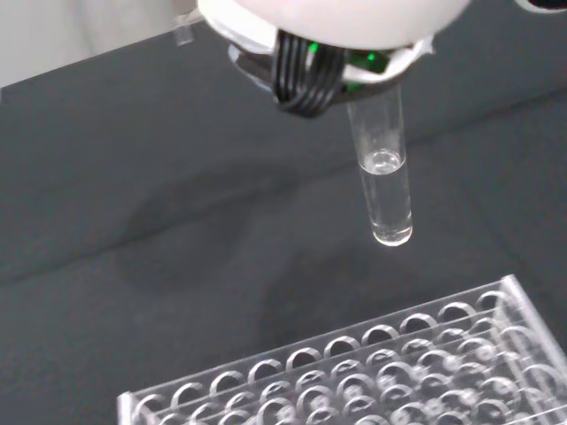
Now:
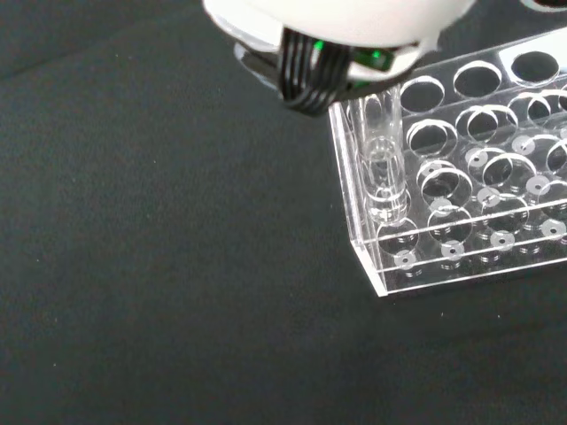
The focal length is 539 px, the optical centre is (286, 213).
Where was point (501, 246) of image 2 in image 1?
out of view
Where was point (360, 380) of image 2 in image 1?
out of view
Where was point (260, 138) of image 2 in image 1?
[82, 408]
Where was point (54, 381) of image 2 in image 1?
out of view
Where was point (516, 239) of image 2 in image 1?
out of view
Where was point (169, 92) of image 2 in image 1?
[7, 362]
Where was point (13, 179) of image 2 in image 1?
out of view
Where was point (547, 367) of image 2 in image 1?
out of view
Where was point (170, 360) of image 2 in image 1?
out of view
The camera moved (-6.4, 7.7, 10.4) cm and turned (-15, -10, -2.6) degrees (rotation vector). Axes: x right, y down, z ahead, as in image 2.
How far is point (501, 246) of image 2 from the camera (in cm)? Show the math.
Same point in image 1: out of view, so can't triangulate
Estimated depth ≈ 27.7 cm
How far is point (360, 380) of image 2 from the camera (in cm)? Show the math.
Same point in image 1: out of view, so can't triangulate
Estimated depth ≈ 27.1 cm
